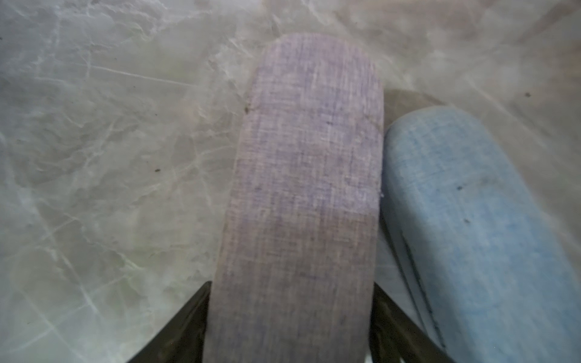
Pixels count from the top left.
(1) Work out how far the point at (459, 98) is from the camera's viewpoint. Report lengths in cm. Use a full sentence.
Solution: Seen from the camera, the point at (459, 98) lies at a depth of 11.7 cm.
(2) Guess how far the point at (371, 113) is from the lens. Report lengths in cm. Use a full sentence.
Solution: The distance from the camera to the point at (371, 113) comes out to 8.3 cm.
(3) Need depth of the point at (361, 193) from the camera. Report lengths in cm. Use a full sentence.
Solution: The estimated depth of the point at (361, 193) from the camera is 7.6 cm.
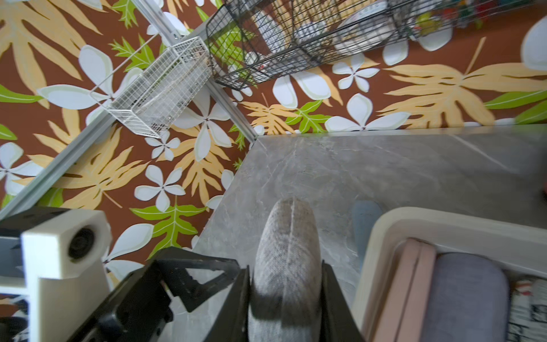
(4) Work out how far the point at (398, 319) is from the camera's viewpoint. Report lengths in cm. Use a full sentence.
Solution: Seen from the camera, the point at (398, 319) lies at a depth of 18.3 cm.
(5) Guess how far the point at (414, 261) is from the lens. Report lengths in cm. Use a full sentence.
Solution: The distance from the camera to the point at (414, 261) comes out to 21.4 cm.
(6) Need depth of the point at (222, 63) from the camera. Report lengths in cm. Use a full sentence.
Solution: The estimated depth of the point at (222, 63) from the camera is 57.8 cm.
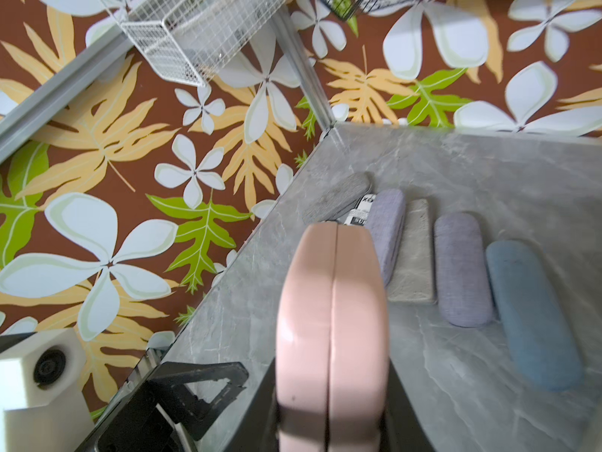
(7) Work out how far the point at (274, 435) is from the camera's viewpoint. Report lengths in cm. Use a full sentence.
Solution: Seen from the camera, the point at (274, 435) lies at a depth of 7.1 cm.
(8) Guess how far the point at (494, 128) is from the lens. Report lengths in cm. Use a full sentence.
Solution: The distance from the camera to the point at (494, 128) comes out to 47.0 cm.
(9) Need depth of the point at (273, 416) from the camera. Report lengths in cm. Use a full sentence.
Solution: The estimated depth of the point at (273, 416) from the camera is 7.1 cm.
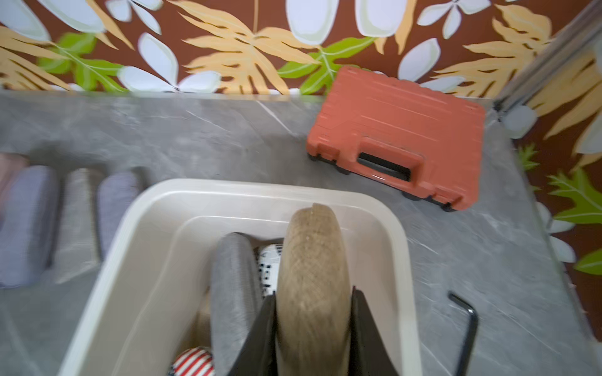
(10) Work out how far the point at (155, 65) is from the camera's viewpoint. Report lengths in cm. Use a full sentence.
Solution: Seen from the camera, the point at (155, 65) lies at a depth of 43.0 cm.
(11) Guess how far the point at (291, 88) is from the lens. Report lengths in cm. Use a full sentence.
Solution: The distance from the camera to the point at (291, 88) comes out to 46.9 cm.
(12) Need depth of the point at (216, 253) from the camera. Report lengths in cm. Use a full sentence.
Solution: The estimated depth of the point at (216, 253) from the camera is 26.3 cm.
